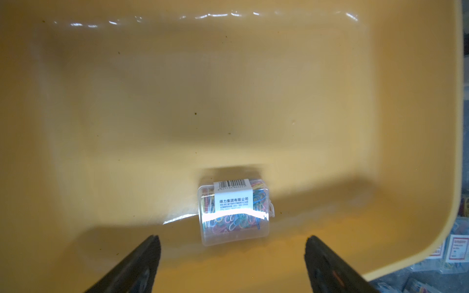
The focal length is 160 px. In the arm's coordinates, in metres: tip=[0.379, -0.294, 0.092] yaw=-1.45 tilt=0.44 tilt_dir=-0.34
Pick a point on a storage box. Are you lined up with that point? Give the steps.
Storage box: pixel (228, 76)
Going straight down, the gripper lands at: (220, 202)
Offset right in the image ≈ 0.012 m
Offset up in the image ≈ 0.112 m
Image right, in the arm's axes = (cos(yaw), sin(yaw)) = (cos(-1.45), sin(-1.45)) = (0.121, -0.993)
Image up, in the arm's axes = (-sin(yaw), cos(yaw)) = (0.993, 0.121)
Move = offset right × image right + offset up × image up = 0.012 × (0.121, -0.993) + 0.112 × (0.993, 0.121) = (0.113, 0.002) m
Target = tip + move = (0.379, -0.294) + (0.113, 0.002) = (0.492, -0.292) m
Length of the move = √(0.113² + 0.002²) = 0.113 m
Lined up (within 0.02 m)? 0.113 ≥ 0.02, so no
